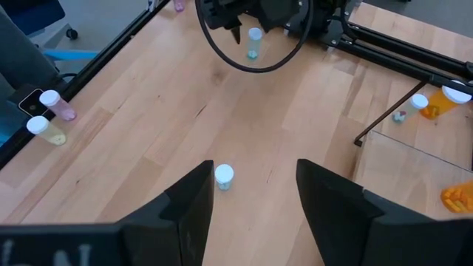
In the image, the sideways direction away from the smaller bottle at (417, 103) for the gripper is left.
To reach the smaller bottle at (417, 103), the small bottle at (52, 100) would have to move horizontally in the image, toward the right.
